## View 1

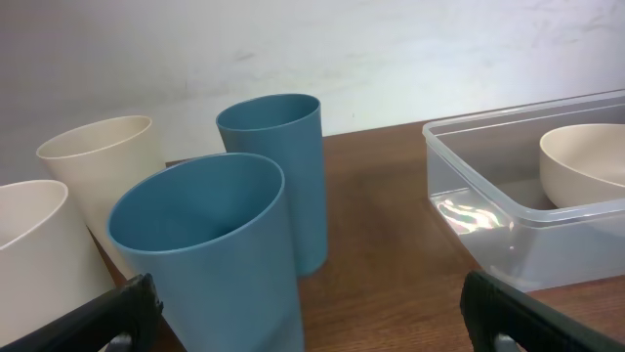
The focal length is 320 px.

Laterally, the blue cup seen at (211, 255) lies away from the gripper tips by 46 mm left.
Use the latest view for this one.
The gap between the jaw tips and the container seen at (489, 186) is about 221 mm.
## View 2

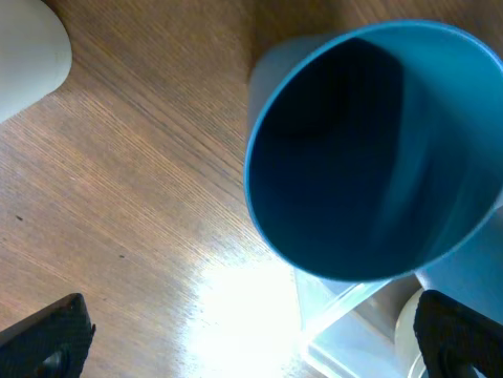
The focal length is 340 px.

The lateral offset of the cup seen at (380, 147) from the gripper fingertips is 70 mm right.
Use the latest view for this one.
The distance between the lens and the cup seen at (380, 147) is 189 mm.
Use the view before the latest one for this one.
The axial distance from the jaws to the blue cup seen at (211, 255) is 43 mm.
